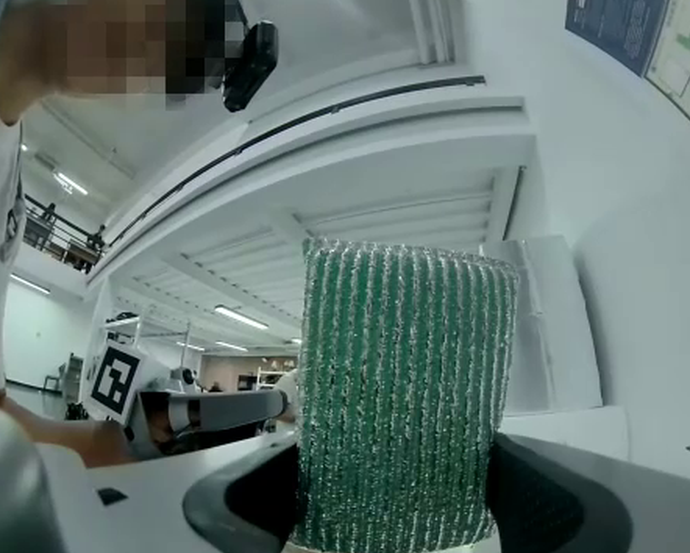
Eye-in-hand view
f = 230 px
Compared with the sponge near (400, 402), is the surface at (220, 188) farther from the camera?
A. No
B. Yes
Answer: B
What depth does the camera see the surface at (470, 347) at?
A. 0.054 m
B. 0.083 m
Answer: B
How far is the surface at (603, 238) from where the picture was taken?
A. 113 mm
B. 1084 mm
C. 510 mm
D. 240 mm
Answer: C
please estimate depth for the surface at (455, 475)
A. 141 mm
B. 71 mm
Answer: B
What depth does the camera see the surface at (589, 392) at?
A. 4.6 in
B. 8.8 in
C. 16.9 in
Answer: C
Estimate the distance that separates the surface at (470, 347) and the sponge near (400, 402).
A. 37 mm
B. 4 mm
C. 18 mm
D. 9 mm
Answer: A
